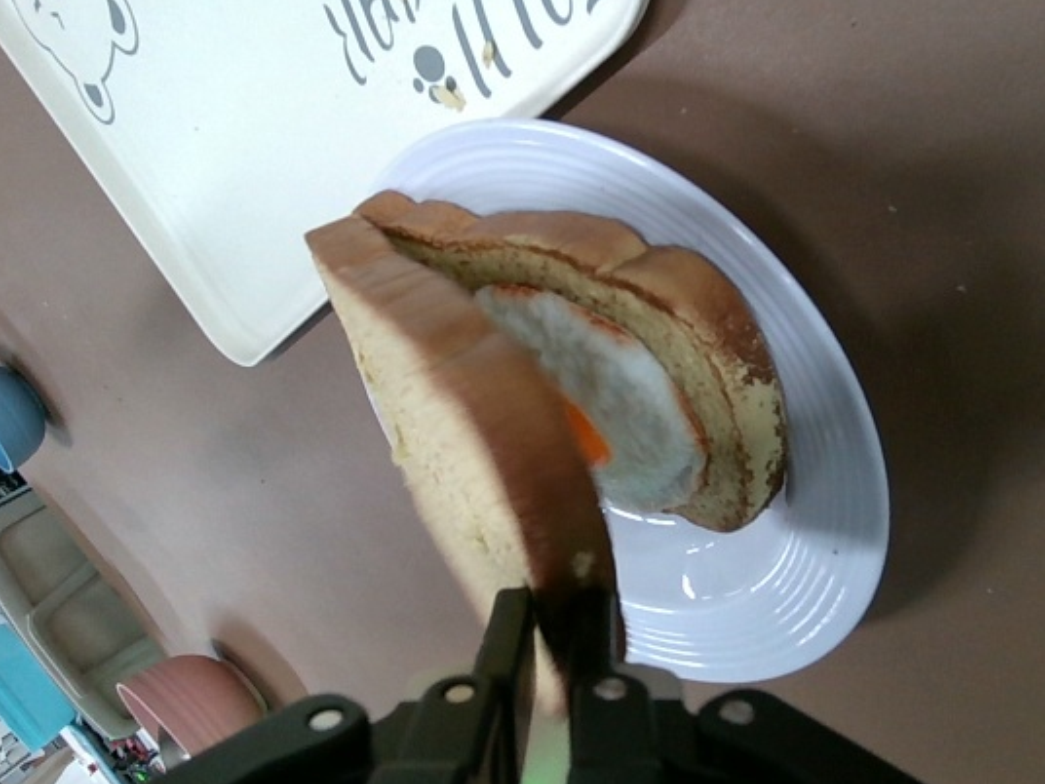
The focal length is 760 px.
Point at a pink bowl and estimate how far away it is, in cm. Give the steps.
Pixel: (195, 697)
Edge pixels: (144, 727), (241, 673)
Size in pixels = √((241 − 144)² + (727 − 673)²) = 111 px
True size ≈ 13.7 cm
Distance from the camera = focal length × true size ÷ size in pixels = 760 × 13.7 ÷ 111 = 93.8 cm
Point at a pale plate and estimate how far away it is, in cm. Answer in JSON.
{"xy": [745, 605], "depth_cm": 25.8}
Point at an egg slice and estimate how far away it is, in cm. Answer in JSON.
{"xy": [636, 433], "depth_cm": 21.8}
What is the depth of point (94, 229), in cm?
51.0
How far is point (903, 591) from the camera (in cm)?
25.6
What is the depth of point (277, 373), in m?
0.451
